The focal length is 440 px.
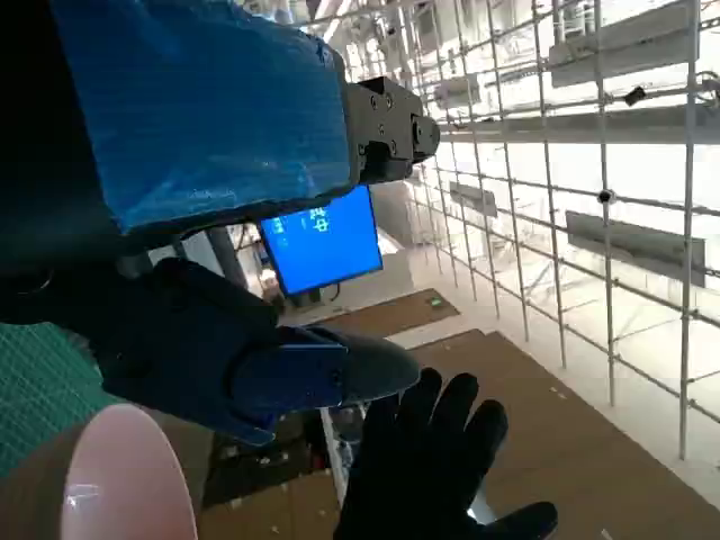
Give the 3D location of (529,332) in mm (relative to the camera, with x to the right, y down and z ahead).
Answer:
(1430, 499, 3684)

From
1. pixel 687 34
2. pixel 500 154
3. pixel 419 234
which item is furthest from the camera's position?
pixel 419 234

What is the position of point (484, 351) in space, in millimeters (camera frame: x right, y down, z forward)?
(971, 608, 3404)

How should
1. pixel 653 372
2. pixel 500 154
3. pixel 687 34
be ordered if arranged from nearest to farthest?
pixel 687 34 → pixel 653 372 → pixel 500 154

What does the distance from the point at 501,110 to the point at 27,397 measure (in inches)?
144.39

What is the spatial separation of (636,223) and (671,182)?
13.27 inches

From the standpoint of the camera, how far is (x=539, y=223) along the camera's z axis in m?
3.444

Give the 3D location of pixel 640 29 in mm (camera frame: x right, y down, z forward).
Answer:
(1411, -1215, 2183)

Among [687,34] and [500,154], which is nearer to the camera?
[687,34]

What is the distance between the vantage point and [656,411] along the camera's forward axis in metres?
2.617

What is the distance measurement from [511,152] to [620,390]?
197.7cm

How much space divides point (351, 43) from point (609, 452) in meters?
4.254

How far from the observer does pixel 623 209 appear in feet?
8.703

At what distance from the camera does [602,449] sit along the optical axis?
233.3 centimetres

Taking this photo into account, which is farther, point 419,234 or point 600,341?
point 419,234

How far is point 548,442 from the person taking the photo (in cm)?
243.8

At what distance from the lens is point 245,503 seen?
242.0cm

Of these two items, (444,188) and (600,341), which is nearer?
(600,341)

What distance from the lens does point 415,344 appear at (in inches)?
147.05

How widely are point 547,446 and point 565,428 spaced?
0.605 feet

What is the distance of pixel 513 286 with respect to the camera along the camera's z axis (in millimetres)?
4082

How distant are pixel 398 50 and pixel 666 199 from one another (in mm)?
3187

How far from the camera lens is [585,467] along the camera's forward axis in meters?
2.244
